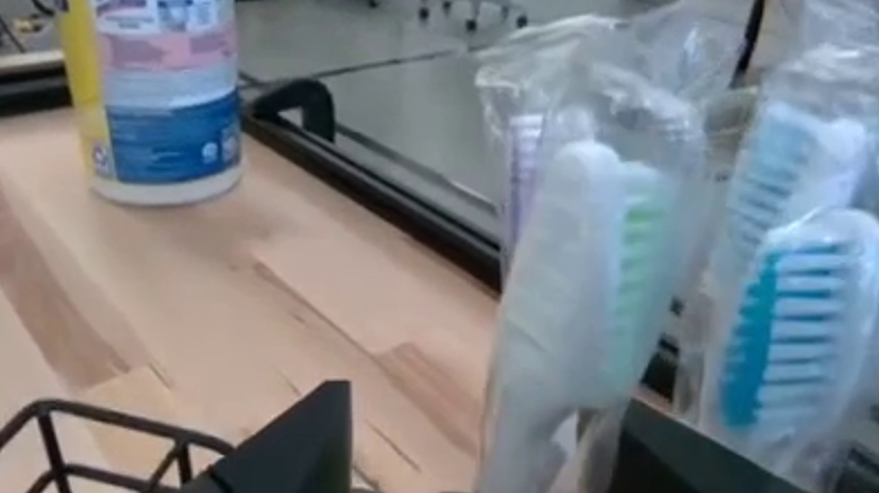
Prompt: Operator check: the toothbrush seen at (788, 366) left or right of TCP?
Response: right

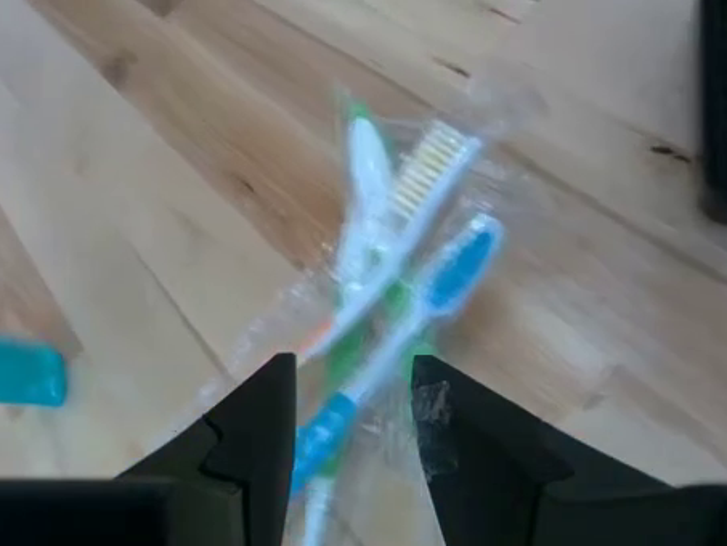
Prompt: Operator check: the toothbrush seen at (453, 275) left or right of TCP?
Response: right

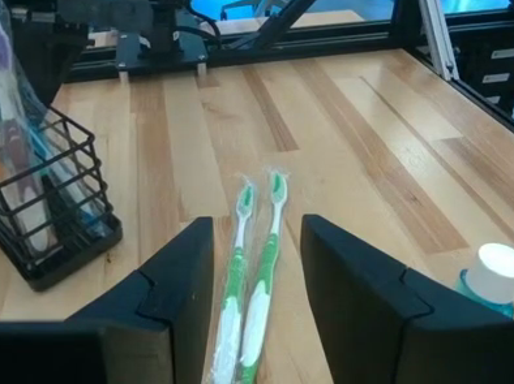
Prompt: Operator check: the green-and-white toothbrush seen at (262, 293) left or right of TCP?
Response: right

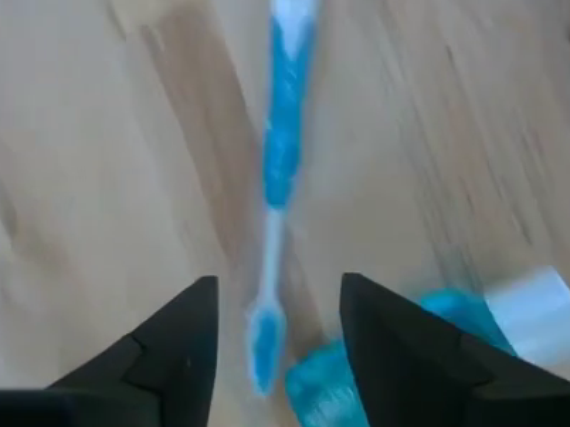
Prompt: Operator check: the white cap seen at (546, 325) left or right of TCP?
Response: right

